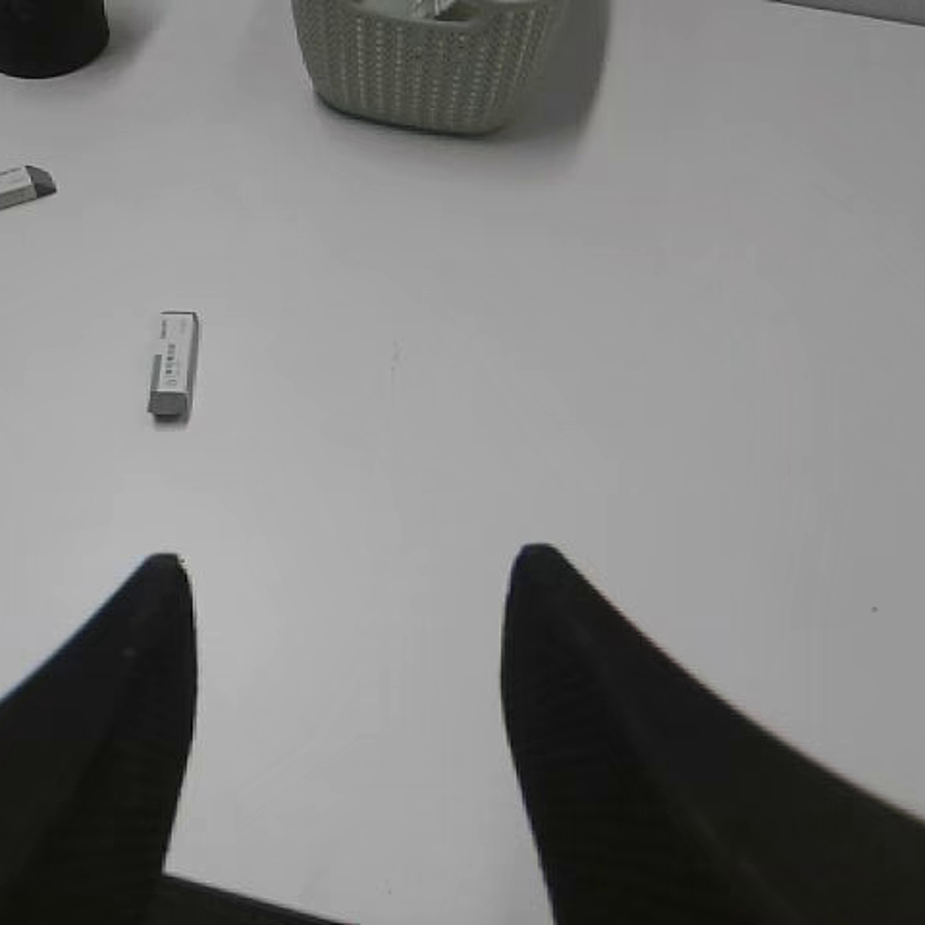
which direction should the gripper slide sideways so it gets farther from the basket seen at (457,76)?
A: right
B: left
B: left
To steer the gripper toward the basket seen at (457,76), which vertical direction in the image is correct?
A: up
B: down
A: up
Is a 40 in forward movement of the gripper going to undershoot the basket seen at (457,76) with the fingertips?
A: No
B: Yes
A: No
